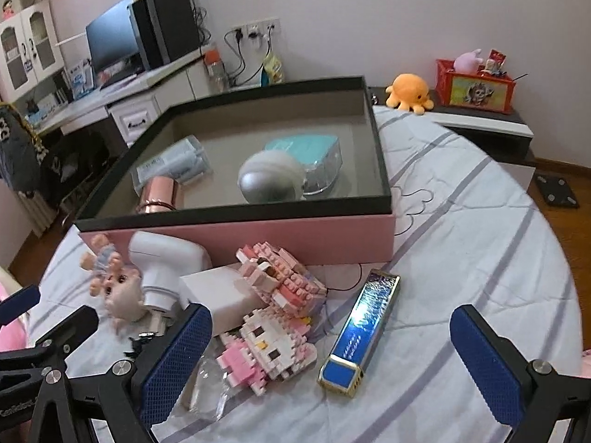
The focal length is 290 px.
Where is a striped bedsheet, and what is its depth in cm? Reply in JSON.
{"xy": [450, 206], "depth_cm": 22.9}
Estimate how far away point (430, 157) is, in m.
0.28
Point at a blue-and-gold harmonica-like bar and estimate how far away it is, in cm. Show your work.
Position in the image: (362, 331)
Opposite edges: (344, 323), (378, 340)
Apparent size = √((378 - 344)² + (340 - 323)²) = 38 px
Physical size ≈ 2.1 cm
Distance from the camera = focal length · physical size / apparent size = 290 · 2.1 / 38 = 16.0 cm
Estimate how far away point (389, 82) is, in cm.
123.4
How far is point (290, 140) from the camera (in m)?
0.26
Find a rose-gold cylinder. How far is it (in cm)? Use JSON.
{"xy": [159, 194], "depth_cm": 21.5}
